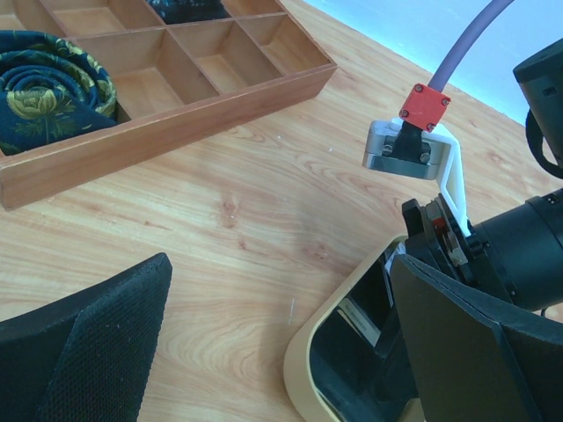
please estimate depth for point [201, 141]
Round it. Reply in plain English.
Around 14 inches.

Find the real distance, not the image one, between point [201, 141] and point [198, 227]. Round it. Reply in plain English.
They're about 4 inches apart.

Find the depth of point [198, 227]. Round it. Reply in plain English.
It's roughly 12 inches from the lens.

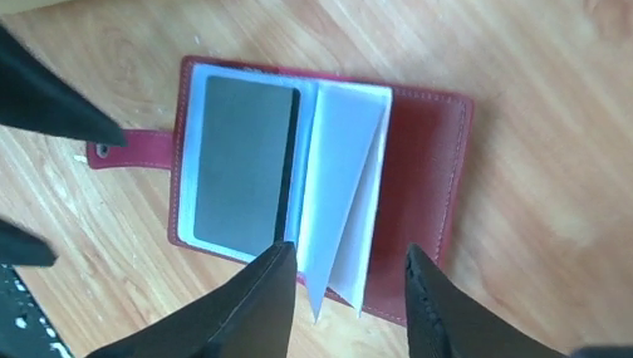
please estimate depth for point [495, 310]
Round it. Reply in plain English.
Around 9 inches.

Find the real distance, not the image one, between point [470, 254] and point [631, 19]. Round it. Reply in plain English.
They're about 5 inches apart.

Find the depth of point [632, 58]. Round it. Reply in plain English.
It's roughly 8 inches from the lens.

